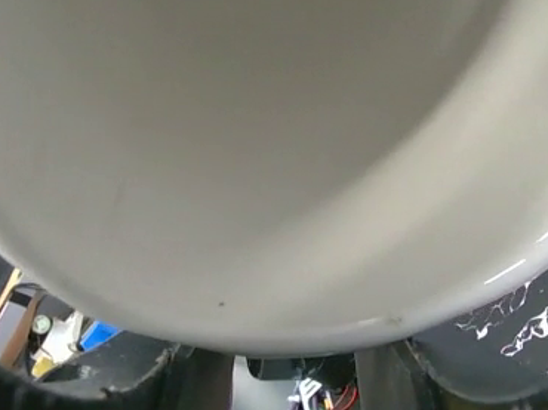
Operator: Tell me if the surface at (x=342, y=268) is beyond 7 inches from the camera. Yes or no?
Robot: No
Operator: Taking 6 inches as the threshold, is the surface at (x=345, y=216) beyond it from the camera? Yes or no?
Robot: No
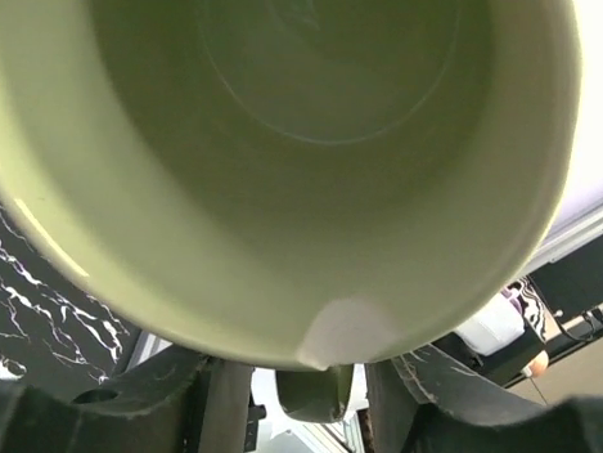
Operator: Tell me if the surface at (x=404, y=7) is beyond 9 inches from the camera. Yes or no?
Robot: No
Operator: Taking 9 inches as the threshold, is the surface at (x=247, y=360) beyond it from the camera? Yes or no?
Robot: No
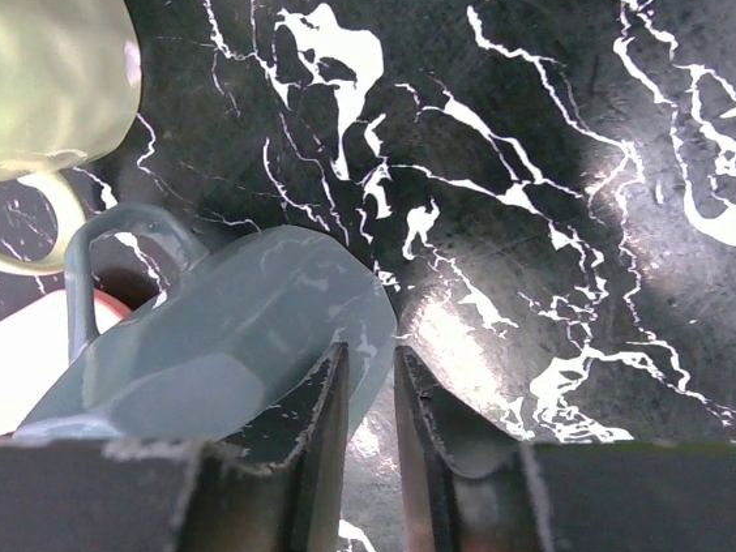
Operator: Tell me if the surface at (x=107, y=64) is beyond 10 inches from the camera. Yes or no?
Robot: No
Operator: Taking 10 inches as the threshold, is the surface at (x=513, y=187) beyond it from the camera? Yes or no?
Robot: No
